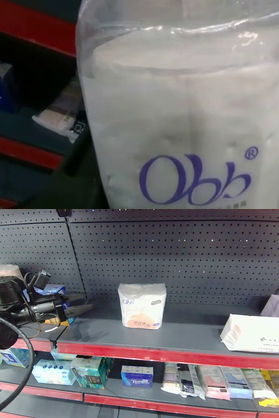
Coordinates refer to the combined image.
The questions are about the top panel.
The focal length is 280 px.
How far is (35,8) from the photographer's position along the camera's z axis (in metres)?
0.326

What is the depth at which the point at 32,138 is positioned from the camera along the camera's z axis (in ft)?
2.274

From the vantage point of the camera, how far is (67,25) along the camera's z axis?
0.323 m

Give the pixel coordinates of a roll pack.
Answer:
[196, 147]

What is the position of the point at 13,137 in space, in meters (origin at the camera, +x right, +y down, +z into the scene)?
(-0.292, 0.079, 0.689)

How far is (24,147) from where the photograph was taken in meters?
0.694

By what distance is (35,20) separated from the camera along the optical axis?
12.80 inches

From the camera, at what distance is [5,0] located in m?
0.325

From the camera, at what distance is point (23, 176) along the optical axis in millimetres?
1017

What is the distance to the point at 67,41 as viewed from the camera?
1.069 ft

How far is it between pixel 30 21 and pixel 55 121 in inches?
15.51

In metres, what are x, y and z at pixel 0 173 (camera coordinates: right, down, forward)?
(-0.474, 0.238, 1.016)
